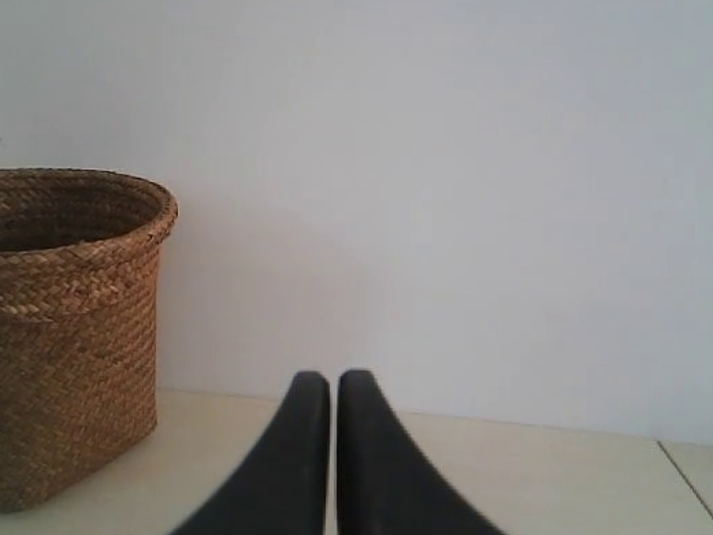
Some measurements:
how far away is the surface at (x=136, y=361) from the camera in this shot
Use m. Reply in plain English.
The camera is separated from the surface at (x=136, y=361) by 0.59 meters.

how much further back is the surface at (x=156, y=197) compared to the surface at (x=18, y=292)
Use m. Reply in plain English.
The surface at (x=156, y=197) sits deeper in the scene than the surface at (x=18, y=292), by 0.11 meters.

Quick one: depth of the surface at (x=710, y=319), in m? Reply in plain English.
The estimated depth of the surface at (x=710, y=319) from the camera is 0.68 meters.

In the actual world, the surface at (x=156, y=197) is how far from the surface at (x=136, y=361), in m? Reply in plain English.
The distance of the surface at (x=156, y=197) from the surface at (x=136, y=361) is about 0.14 meters.

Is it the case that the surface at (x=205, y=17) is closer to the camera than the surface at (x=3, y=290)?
nope

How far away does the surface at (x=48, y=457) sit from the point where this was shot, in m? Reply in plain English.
In this image, the depth of the surface at (x=48, y=457) is roughly 0.55 meters.

